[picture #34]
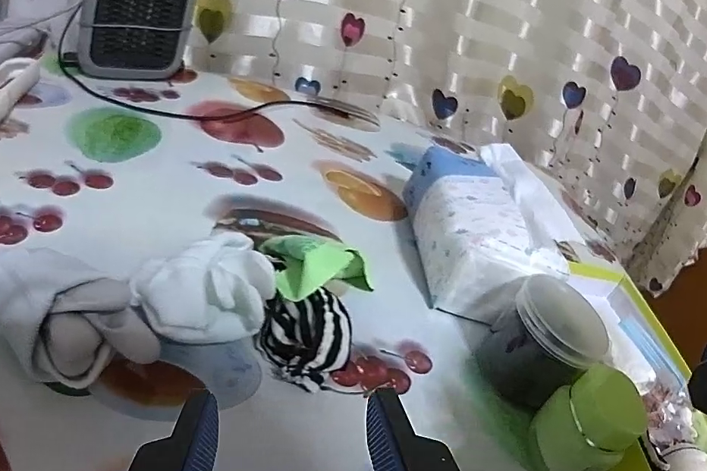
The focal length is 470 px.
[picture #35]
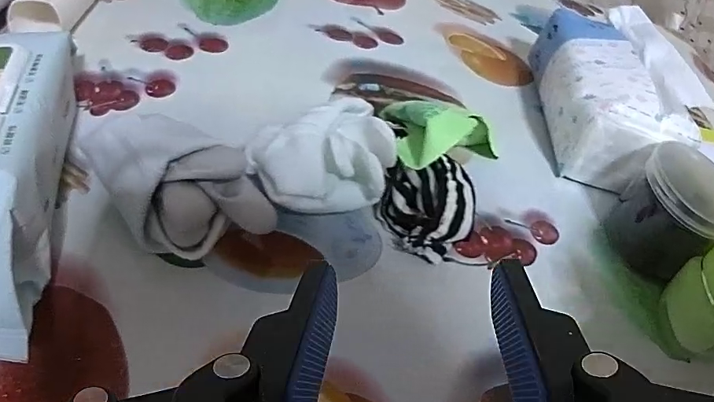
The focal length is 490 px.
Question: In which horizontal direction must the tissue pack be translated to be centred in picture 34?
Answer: Left

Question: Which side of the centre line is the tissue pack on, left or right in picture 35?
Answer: Right

